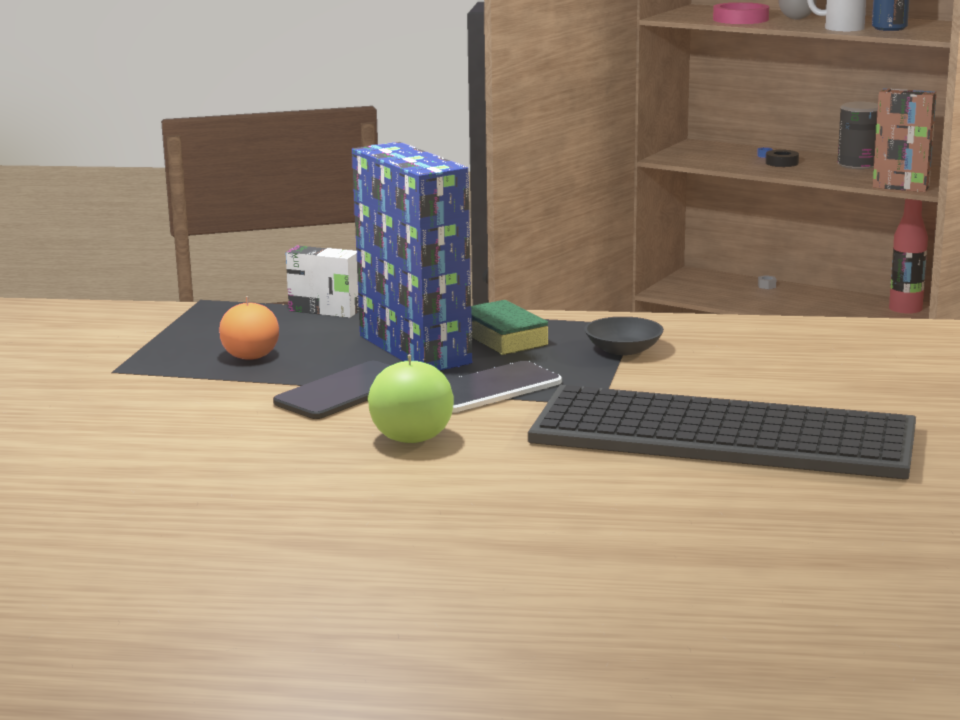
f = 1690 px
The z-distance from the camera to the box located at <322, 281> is 1.99 m.
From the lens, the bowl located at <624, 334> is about 1.90 m away.
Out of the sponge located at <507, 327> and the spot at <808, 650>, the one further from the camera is the sponge located at <507, 327>.
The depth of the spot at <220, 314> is 2.02 m.
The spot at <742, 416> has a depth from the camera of 1.64 m.
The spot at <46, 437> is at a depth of 1.66 m.
